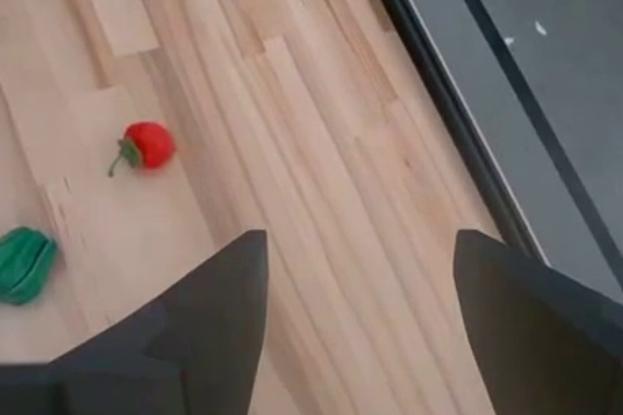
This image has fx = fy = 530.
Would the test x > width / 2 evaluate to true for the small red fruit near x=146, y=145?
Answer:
no
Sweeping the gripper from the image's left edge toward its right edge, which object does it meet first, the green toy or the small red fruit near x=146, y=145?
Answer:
the green toy
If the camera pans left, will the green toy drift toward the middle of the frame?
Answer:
yes
